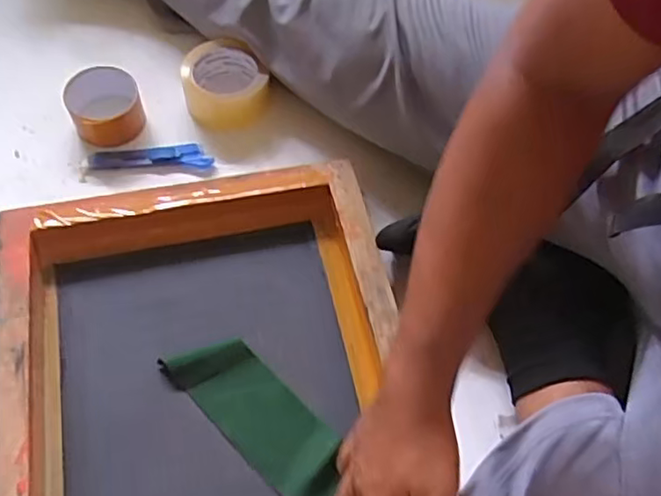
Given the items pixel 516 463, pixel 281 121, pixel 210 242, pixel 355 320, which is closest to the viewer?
pixel 516 463

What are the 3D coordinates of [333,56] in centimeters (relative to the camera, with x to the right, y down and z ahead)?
(0.3, -19.7, 63.1)

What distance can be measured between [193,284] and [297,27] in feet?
0.960

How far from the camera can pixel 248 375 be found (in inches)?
22.09

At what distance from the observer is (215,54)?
73.3 centimetres

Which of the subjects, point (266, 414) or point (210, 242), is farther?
point (210, 242)

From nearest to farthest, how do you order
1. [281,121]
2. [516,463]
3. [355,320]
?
1. [516,463]
2. [355,320]
3. [281,121]

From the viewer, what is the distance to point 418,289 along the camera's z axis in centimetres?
42.6

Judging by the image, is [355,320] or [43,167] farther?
[43,167]

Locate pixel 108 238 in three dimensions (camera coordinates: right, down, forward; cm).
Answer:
(-22.1, -0.9, 61.0)

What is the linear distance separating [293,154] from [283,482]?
34.8 centimetres

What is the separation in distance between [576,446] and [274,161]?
42.0cm

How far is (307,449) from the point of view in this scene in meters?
0.539

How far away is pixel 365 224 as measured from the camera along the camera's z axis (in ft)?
2.088

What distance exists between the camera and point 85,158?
69.0cm

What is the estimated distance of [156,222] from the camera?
24.27 inches

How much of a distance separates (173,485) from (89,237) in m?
0.251

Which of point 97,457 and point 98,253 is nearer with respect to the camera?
point 97,457

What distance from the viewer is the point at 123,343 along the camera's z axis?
57.0 cm

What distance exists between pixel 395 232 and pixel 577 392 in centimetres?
22.0

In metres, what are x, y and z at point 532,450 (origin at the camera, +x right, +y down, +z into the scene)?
(0.167, 0.168, 0.508)

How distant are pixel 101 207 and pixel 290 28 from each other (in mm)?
273

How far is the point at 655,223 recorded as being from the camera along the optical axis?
459mm
